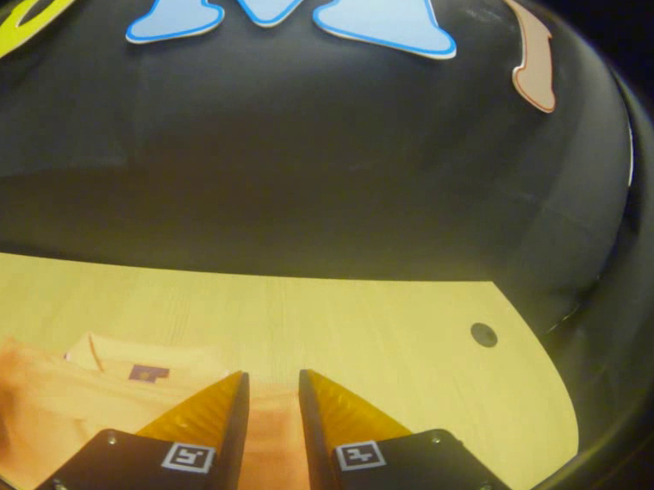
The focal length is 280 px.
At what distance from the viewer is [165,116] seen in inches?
8.65

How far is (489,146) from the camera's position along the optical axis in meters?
0.316

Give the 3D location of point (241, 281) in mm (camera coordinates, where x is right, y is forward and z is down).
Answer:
(-115, 359, 56)

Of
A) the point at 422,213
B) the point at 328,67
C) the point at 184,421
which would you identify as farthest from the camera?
the point at 422,213

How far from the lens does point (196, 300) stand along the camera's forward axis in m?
0.306

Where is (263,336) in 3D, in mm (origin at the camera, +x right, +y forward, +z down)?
(-69, 287, 116)

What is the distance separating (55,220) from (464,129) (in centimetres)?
57.1

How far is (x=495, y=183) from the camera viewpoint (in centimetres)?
35.8

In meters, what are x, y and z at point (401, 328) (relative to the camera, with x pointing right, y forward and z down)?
(0.104, 0.344, 0.123)

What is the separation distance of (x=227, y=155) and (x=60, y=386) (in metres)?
0.329

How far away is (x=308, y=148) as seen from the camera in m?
0.279

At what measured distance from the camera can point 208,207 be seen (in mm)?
296

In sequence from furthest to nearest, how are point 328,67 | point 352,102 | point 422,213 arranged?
point 422,213 > point 352,102 > point 328,67

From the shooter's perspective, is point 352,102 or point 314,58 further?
point 352,102

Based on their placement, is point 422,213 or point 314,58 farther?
point 422,213

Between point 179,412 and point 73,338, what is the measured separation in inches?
10.05

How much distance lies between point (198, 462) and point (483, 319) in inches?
18.24

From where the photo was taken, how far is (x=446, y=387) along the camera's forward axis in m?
0.268

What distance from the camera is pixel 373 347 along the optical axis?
1.006 ft

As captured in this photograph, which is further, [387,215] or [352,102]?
[387,215]

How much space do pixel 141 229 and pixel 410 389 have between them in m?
0.392

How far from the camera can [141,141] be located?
0.745ft

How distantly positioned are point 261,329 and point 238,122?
259 millimetres
